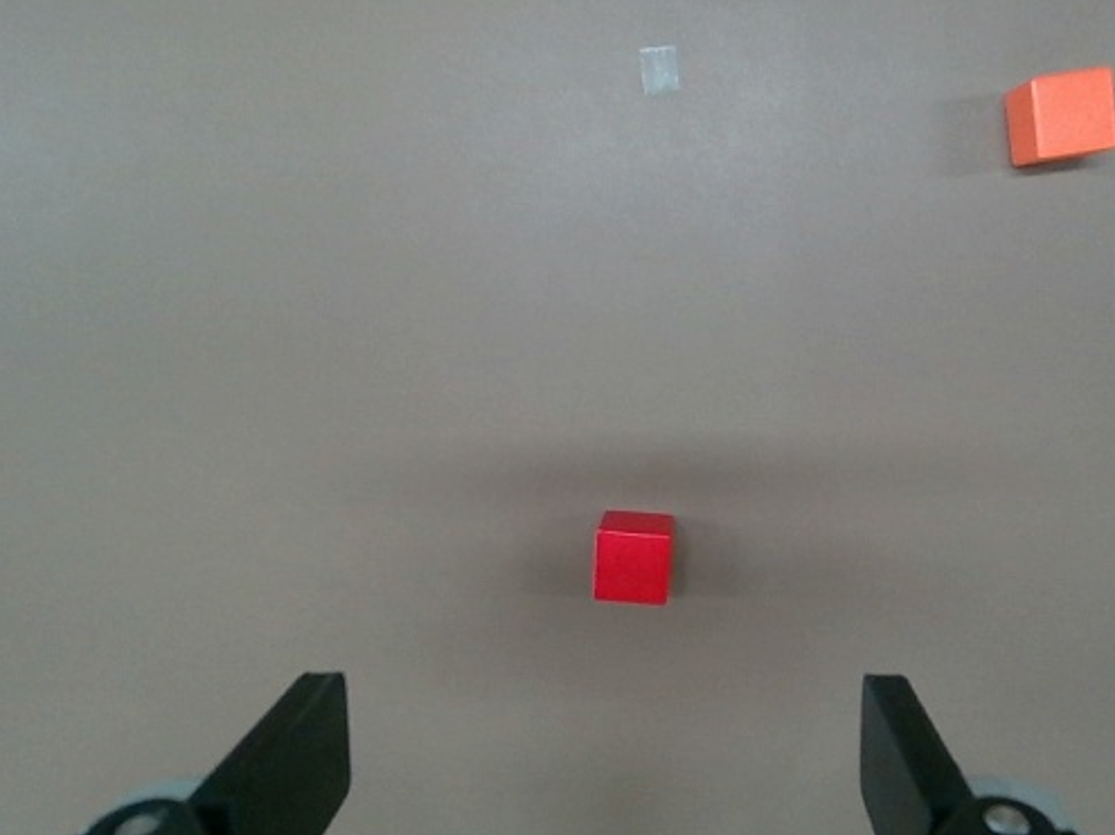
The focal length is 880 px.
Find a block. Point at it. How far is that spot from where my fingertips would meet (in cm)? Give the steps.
Where the fingertips would meet: at (607, 695), depth ≈ 16.4 cm
Block: at (1057, 113), depth ≈ 53.8 cm
Forward = object depth - fingertip depth = 53.8 - 16.4 = 37.4 cm
Right of the fingertips ≈ 25.5 cm
Down from the fingertips ≈ -21.9 cm
Distance = √(forward² + right² + down²) = √(37.4² + 25.5² + (-21.9)²) = 50.3 cm
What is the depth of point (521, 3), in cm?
58.3
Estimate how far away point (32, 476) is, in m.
0.641
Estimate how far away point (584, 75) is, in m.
0.587
